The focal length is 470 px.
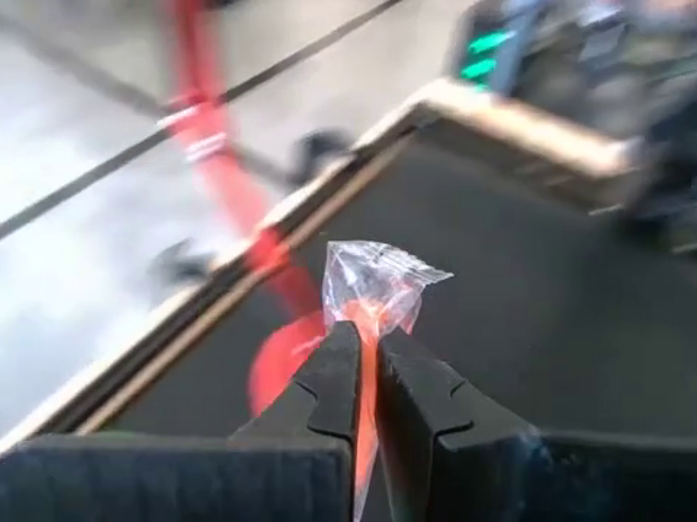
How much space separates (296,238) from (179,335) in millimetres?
188

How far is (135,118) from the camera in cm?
218.1

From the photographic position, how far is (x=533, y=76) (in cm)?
239.7

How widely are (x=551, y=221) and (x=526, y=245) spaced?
0.217 feet

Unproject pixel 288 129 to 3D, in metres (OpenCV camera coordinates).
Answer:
(-0.286, -0.619, 2.207)

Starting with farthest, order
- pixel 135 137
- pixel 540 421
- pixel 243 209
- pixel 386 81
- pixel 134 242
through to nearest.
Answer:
pixel 386 81
pixel 135 137
pixel 134 242
pixel 540 421
pixel 243 209

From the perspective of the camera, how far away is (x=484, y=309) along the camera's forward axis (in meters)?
0.542

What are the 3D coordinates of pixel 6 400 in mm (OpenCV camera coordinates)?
(-958, 393, 1249)

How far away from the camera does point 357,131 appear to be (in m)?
2.238

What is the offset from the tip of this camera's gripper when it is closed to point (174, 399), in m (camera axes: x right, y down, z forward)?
(-0.170, 0.113, 0.328)

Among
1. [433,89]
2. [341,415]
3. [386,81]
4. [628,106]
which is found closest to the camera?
[341,415]

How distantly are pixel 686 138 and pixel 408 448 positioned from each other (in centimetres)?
63.2

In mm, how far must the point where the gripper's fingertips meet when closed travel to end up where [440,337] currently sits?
420

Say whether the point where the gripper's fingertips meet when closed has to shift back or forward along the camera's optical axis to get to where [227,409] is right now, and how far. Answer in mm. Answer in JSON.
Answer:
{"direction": "forward", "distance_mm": 328}

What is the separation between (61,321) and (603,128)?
229.2 centimetres

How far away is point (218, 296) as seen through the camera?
514mm

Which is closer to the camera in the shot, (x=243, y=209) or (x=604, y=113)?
(x=243, y=209)

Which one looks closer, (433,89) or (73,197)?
(433,89)

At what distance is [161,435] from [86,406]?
0.243 feet

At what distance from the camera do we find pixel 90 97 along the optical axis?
2.262 m

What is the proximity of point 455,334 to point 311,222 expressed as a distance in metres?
0.226

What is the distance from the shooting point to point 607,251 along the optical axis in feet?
2.021

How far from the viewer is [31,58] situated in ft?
8.065

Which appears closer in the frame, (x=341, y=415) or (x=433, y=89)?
(x=341, y=415)

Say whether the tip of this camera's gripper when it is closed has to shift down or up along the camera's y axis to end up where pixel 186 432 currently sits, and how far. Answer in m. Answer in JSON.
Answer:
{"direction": "down", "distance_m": 0.137}

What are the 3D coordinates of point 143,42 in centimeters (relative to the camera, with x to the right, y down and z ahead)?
(-119.6, -127.1, 266.2)

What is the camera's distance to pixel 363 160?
2.212ft
